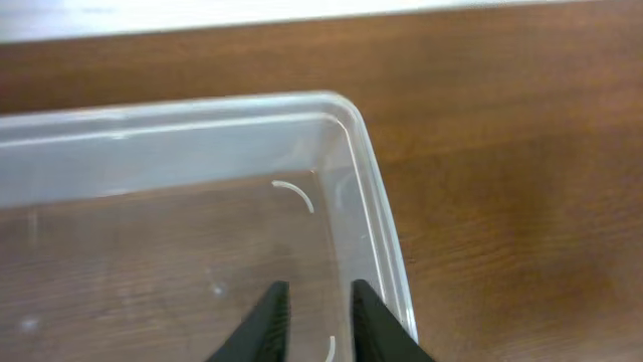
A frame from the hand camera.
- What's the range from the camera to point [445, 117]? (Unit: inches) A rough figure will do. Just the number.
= 12
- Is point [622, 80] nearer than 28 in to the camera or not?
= Yes
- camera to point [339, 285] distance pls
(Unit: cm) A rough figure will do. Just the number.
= 25
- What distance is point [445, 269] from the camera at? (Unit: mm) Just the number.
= 259
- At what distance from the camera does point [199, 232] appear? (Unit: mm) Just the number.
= 244
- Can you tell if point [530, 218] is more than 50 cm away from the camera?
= No
